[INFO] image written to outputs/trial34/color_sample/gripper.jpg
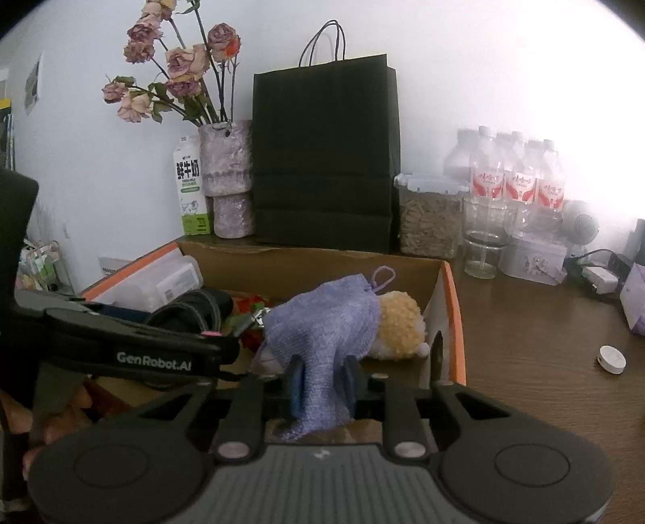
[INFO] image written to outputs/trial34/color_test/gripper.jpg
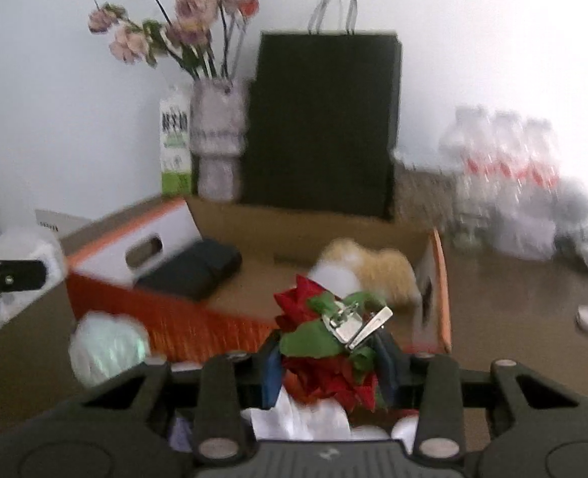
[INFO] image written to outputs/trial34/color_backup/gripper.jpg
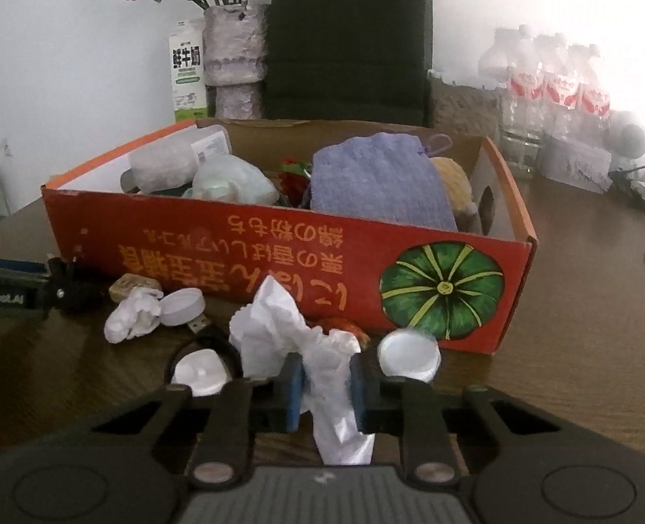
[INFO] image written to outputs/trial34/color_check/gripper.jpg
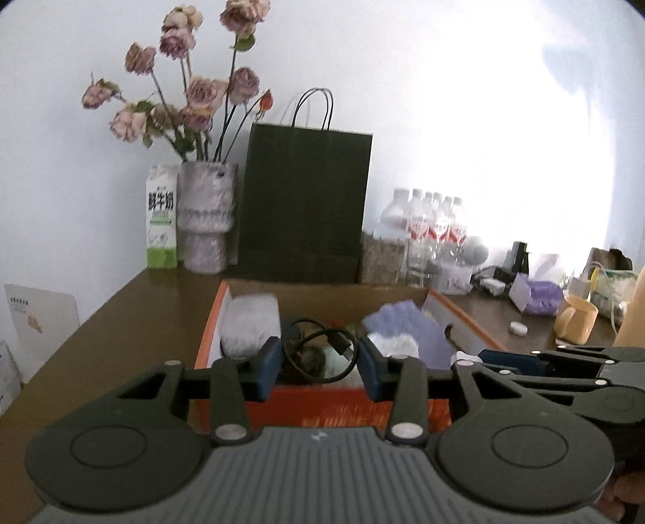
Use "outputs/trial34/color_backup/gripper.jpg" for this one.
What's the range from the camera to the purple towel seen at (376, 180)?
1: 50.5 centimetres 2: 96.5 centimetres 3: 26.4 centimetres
3
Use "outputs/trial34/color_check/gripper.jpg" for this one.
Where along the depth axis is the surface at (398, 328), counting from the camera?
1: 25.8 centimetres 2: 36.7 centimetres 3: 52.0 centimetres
2
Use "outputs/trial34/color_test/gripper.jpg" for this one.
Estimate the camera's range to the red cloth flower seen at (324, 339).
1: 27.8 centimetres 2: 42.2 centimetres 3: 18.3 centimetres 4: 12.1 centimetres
4
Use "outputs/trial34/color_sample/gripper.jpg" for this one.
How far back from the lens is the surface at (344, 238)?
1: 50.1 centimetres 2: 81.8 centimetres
1
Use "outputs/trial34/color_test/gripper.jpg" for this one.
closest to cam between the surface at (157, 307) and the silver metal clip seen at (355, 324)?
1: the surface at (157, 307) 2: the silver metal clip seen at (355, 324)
2
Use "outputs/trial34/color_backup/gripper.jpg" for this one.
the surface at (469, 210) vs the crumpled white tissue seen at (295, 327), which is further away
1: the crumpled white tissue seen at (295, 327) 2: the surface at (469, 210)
2
